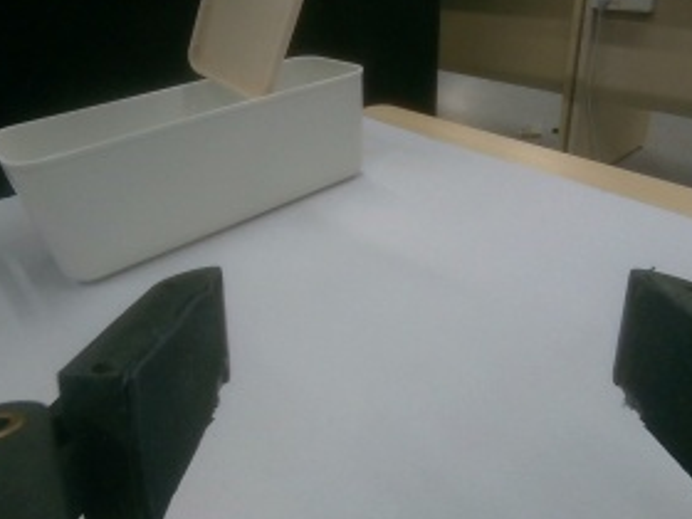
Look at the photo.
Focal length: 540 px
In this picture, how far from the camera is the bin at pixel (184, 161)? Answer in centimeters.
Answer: 38.4 cm.
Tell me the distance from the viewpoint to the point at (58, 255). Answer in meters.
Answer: 0.372 m.
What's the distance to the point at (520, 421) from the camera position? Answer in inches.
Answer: 9.8 in.
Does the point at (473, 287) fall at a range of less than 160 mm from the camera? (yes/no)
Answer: No.
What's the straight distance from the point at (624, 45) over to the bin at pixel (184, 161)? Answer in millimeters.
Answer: 1529 mm.
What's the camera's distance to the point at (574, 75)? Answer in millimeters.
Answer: 1629 mm.
